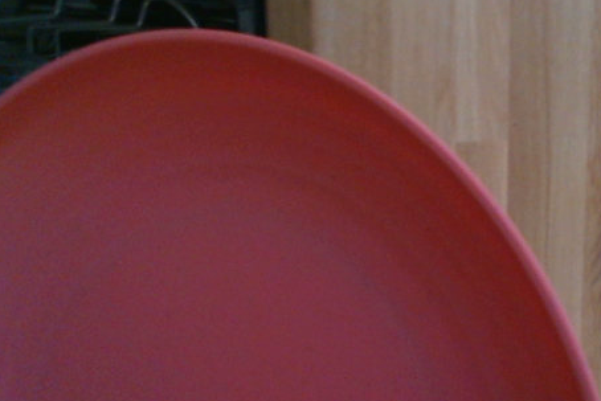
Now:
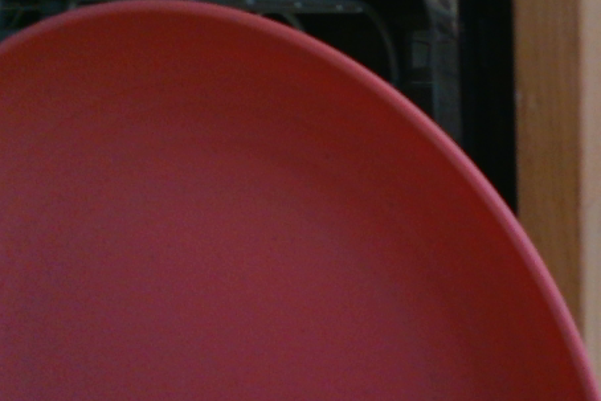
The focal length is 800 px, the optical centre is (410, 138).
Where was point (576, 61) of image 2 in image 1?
[311, 16]
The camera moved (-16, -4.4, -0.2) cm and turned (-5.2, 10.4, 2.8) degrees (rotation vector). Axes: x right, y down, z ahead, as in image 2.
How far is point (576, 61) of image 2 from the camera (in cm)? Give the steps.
Match in image 1: (311, 16)
Lens distortion: small
With the camera's turn undone = (311, 16) rotated by (5.2, -10.4, -2.8) degrees = (147, -57)
Parallax in x = 147 - 576 = -429 px
Pixels from centre = 147 - 410 = -263 px
Depth = (focal length * move right - pixels from centre * move ahead) / parallax = (800 * (-16) - (-263) * (-0.2)) / (-429) = (-12800 - 52.6) / (-429) = -12852.6 / (-429) = 30.0 cm
